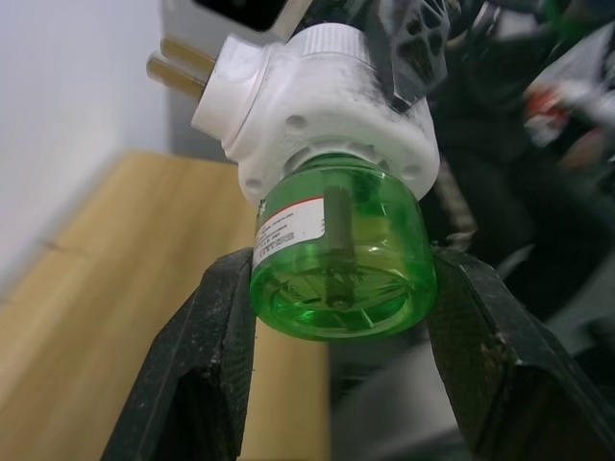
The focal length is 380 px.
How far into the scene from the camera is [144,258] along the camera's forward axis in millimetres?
396

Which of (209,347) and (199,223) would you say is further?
(199,223)

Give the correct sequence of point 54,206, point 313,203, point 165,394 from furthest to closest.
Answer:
point 54,206 > point 313,203 > point 165,394

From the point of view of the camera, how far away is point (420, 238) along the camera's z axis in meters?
0.081

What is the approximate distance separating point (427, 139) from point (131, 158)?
53.3 cm

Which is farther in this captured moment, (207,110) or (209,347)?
(207,110)

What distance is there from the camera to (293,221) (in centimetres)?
7.9

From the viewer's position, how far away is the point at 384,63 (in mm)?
96

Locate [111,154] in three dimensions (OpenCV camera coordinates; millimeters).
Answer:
(-264, -102, 523)

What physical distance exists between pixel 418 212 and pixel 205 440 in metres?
0.061

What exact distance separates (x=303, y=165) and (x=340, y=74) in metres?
0.024

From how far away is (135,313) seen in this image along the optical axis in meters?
0.340

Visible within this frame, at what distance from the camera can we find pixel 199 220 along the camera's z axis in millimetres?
459

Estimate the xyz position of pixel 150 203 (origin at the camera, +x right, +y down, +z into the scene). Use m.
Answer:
(-0.190, -0.032, 0.472)

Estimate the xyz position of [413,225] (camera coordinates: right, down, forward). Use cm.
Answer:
(2.3, -0.1, 8.2)

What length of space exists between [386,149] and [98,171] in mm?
491

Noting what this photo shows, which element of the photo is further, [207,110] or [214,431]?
[207,110]

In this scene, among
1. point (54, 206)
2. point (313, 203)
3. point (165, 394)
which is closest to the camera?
point (165, 394)

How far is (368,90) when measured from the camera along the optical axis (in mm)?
93

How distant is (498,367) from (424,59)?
78 millimetres

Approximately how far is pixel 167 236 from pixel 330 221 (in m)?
0.385

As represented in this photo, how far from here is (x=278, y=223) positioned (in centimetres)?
8.1

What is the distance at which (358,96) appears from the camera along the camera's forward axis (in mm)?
91
